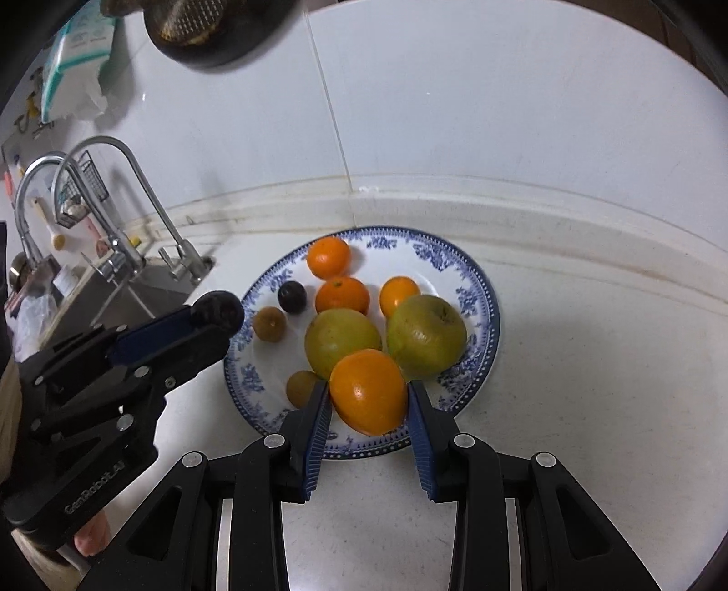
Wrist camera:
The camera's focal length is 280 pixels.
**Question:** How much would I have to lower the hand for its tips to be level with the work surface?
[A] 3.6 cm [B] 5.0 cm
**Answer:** [B] 5.0 cm

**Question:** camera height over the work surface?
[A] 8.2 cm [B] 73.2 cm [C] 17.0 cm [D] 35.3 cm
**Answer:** [C] 17.0 cm

